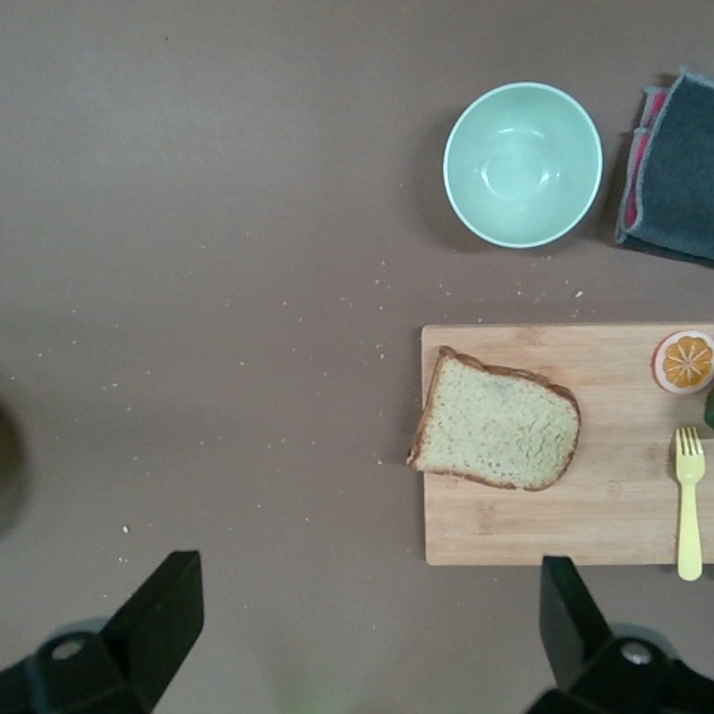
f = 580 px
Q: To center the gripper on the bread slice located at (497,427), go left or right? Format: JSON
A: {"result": "right"}
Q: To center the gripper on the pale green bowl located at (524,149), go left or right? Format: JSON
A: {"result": "right"}
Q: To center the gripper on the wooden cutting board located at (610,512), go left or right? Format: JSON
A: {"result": "right"}
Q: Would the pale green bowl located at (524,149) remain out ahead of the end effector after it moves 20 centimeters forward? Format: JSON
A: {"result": true}
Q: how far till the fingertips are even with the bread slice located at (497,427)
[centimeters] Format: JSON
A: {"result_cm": 34.5}
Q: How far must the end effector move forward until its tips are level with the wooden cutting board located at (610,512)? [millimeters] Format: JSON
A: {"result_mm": 369}
